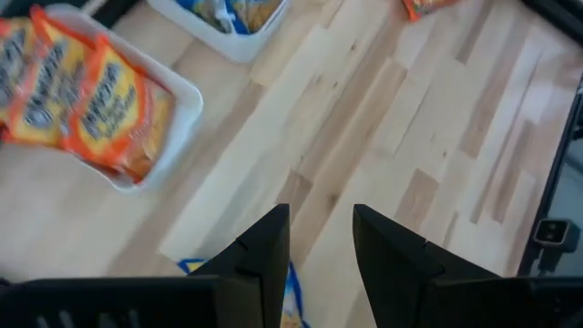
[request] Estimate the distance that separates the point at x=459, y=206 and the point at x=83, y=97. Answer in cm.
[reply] Looks like 53.3 centimetres.
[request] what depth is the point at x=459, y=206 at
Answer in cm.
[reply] Roughly 47.6 centimetres from the viewpoint.
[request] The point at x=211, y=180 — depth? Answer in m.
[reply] 0.404 metres or so.
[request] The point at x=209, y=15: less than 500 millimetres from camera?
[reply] Yes
